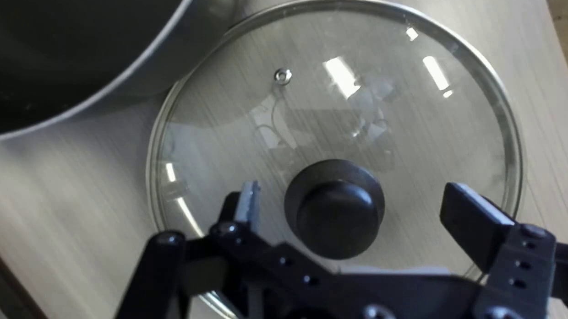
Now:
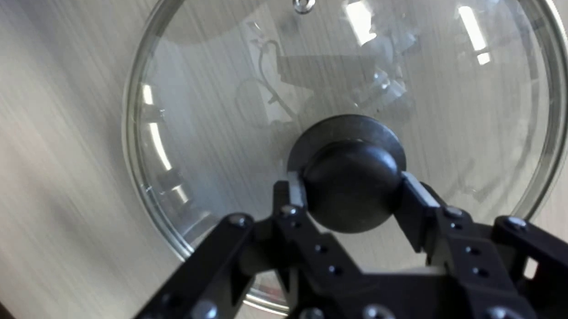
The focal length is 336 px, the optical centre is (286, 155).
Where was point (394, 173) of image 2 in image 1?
moved
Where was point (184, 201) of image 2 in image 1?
hidden
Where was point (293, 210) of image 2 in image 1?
on the gripper
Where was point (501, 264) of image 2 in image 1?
on the gripper
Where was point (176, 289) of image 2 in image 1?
on the gripper
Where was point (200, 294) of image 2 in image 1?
on the gripper
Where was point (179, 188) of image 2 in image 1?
hidden
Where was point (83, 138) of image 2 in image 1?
hidden
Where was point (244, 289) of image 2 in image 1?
on the gripper
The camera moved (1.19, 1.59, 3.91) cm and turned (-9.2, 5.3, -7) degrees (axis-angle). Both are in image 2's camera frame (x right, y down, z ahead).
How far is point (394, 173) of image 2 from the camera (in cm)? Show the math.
Match in image 1: it moved, so can't triangulate
Estimated depth ≈ 14.8 cm
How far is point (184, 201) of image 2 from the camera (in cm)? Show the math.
Match in image 1: hidden, so can't triangulate
Estimated depth ≈ 22.2 cm
